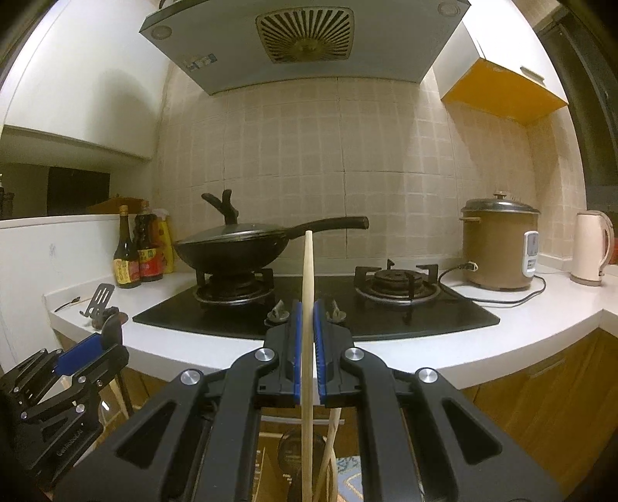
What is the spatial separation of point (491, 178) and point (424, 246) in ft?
1.460

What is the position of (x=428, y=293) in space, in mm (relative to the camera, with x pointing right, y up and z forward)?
(279, -97, 496)

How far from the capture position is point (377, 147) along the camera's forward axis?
777mm

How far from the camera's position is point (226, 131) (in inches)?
32.15

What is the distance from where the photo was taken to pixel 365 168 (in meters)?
0.792

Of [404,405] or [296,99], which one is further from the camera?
[296,99]

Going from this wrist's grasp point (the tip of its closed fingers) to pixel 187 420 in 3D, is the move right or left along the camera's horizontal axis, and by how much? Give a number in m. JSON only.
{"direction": "left", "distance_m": 0.035}

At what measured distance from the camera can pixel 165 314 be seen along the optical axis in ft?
1.400

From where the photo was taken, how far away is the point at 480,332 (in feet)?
1.001

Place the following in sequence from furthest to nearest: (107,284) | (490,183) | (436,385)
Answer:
(490,183), (107,284), (436,385)

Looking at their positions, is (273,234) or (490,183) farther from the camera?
(490,183)

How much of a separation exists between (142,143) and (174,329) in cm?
84.2

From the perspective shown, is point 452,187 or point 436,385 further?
point 452,187

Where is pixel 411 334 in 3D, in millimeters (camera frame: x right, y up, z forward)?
(166, -133, 339)

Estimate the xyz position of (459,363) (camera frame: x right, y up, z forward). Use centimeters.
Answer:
(20.2, -14.8, 24.4)

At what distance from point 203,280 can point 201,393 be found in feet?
1.997

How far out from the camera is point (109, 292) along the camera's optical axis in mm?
356

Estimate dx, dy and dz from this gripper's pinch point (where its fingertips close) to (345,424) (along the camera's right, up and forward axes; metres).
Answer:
(0.054, -0.214, 0.147)

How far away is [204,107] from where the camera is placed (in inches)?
31.89

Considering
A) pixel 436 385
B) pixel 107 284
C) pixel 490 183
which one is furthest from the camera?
pixel 490 183

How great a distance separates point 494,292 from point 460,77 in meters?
0.724

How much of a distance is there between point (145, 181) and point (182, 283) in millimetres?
531

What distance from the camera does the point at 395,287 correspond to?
1.698 feet

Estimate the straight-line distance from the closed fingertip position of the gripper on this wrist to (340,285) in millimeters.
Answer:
527

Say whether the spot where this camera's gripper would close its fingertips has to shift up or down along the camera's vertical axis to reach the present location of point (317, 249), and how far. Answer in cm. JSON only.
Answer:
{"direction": "up", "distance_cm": 4.3}

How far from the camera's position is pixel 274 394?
0.216 ft

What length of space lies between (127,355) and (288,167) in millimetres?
789
